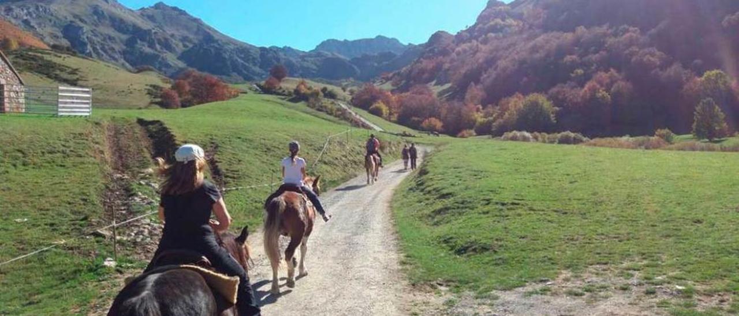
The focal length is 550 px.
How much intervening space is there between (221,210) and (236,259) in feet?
3.96

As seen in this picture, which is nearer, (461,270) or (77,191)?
(461,270)

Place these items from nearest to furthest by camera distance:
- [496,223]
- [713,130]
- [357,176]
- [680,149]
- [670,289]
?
[670,289] → [496,223] → [357,176] → [680,149] → [713,130]

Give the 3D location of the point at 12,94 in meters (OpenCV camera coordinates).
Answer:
(-22.88, -4.05, 35.34)

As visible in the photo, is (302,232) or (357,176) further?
(357,176)

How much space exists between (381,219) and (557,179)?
32.9ft

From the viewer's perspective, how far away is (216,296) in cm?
597

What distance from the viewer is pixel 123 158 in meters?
25.7

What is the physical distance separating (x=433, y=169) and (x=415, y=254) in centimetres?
1819

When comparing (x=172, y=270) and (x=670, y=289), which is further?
(x=670, y=289)

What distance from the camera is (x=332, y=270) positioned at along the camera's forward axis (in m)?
13.4

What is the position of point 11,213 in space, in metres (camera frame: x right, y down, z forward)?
(-10.80, 1.68, 16.62)

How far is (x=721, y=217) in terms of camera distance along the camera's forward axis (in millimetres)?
16281

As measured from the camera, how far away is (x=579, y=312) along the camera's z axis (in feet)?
31.8

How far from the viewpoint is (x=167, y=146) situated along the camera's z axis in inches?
1170

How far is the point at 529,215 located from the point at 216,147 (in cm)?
1937

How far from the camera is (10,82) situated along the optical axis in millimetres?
38875

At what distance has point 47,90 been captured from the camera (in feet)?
120

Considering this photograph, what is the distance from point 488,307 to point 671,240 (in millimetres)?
6747

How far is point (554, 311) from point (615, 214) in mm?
9355

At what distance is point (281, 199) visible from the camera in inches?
462

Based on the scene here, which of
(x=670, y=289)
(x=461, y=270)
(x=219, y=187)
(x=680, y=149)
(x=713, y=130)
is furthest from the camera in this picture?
(x=713, y=130)

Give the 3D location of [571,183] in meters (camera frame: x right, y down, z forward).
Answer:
(9.12, 1.13, 24.86)
